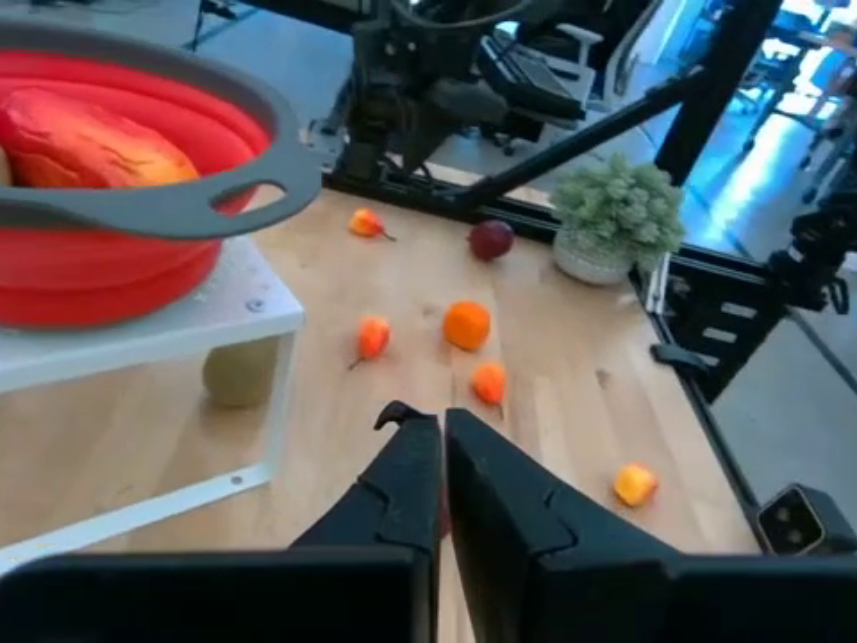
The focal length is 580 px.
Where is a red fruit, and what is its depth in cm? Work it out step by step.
Pixel: (491, 234)
Edge pixels: (469, 245), (512, 234)
Size in the image = sqrt((512 - 469)**2 + (245 - 234)**2) = 44 px
Actual size ~ 5.0 cm
Distance = focal length * actual size / size in the image = 580 * 5.0 / 44 = 65.9 cm
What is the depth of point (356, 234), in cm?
65.1
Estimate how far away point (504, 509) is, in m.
0.068
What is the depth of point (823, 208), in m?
0.717
